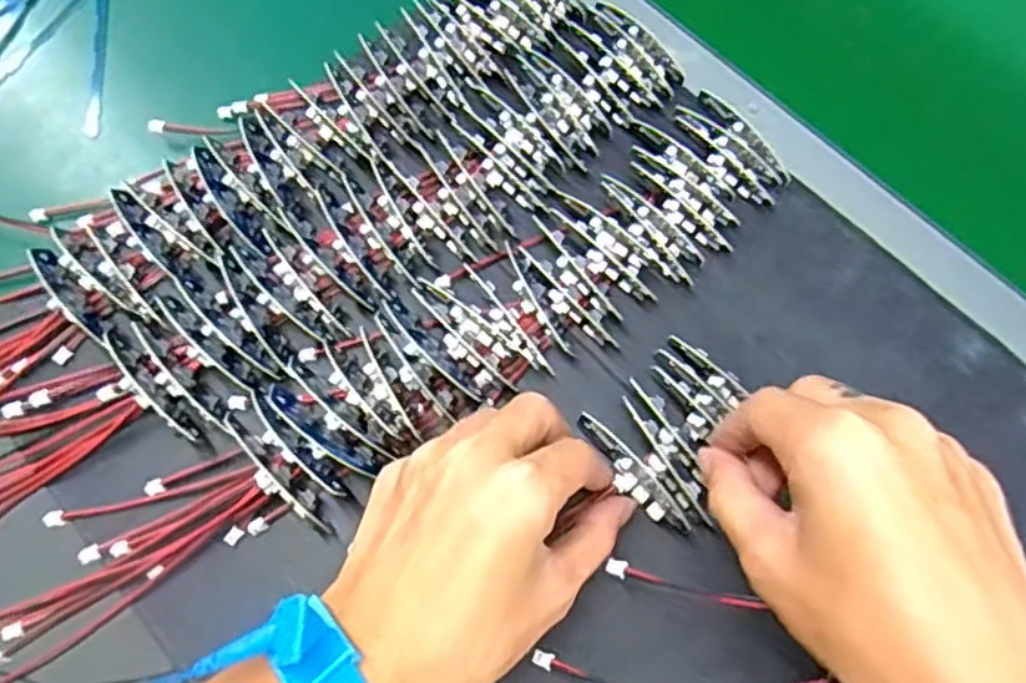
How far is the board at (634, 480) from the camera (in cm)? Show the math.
Opposite edges: (578, 419), (686, 533)
Physical span ≈ 6.6 cm
Apparent span = √((686 − 578)² + (533 − 419)²) = 157 px
Focal length ≈ 780 px
Depth = focal length × physical span / apparent span = 780 × 6.6 / 157 = 32.8 cm
